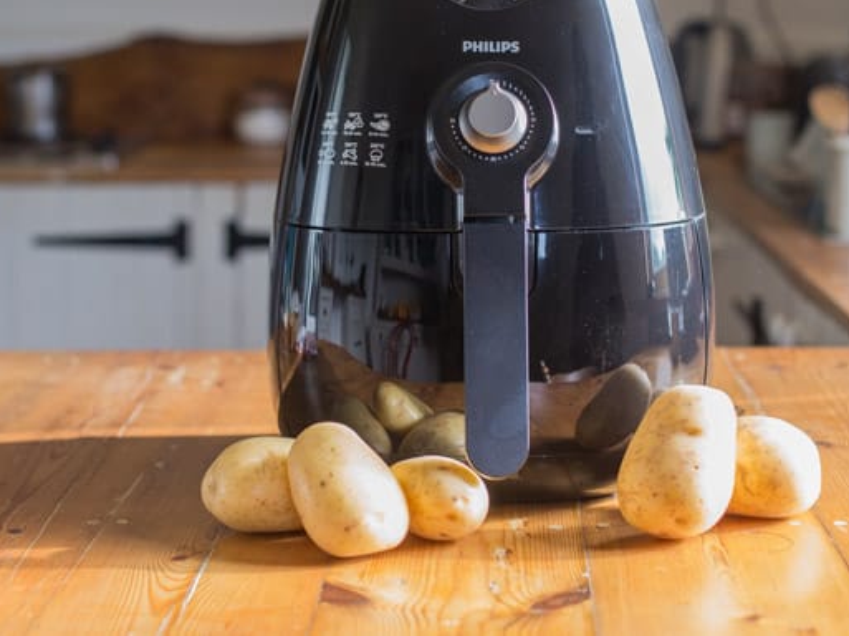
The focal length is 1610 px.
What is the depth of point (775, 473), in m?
0.756
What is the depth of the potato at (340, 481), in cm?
70.5
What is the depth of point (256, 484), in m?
0.741
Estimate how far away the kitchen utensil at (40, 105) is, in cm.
348.4
